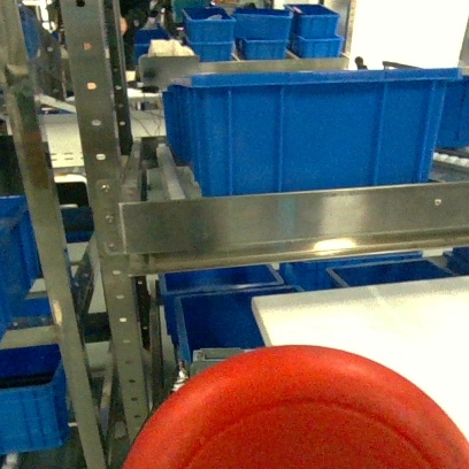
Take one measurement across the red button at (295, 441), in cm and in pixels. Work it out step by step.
Physical span ≈ 5.2 cm
Edges: (135, 441), (468, 441)
Span in pixels = 468 − 135 = 333 px
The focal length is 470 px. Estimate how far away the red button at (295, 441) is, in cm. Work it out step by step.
Depth = focal length × physical span ÷ span in pixels = 470 × 5.2 ÷ 333 = 7.3 cm
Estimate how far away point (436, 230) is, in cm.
62.0
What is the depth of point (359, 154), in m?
0.597
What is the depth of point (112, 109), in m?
0.633
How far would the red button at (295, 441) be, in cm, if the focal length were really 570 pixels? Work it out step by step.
Depth = focal length × physical span ÷ span in pixels = 570 × 5.2 ÷ 333 = 8.9 cm
